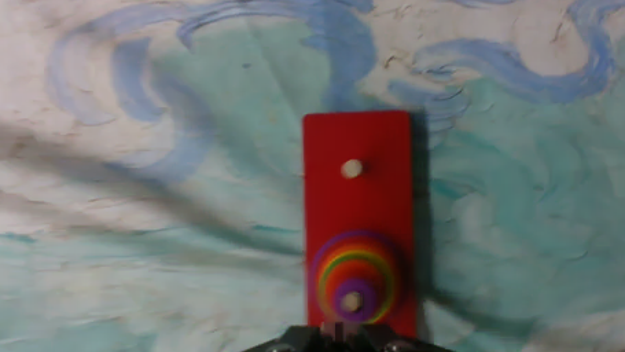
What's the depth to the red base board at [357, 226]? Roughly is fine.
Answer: 33 centimeters, roughly.
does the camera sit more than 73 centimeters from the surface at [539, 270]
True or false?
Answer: false
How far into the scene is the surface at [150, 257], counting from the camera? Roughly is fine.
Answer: The camera is 36 centimeters from the surface at [150, 257].
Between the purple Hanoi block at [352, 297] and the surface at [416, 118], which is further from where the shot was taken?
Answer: The farther one is the surface at [416, 118].
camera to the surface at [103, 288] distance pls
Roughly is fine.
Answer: About 36 centimeters from the camera.
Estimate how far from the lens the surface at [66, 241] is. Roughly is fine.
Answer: It's roughly 36 centimeters from the lens.
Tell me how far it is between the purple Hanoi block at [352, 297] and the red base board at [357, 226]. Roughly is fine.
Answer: roughly 6 centimeters
